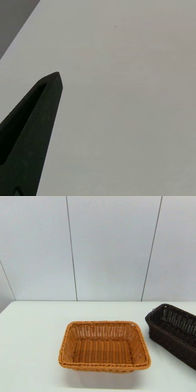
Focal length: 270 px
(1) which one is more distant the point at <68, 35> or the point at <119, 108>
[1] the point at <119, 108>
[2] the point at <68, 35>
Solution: 2
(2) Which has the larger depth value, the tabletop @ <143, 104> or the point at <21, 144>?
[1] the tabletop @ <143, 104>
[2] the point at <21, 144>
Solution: 1
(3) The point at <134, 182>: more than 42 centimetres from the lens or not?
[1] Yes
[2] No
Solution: 2
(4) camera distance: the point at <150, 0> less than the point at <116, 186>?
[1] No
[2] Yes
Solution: 1
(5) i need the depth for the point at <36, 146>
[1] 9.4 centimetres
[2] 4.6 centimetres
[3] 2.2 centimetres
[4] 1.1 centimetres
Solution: 1
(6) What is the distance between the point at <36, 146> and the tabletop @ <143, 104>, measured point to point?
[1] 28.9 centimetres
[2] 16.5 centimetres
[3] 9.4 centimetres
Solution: 1
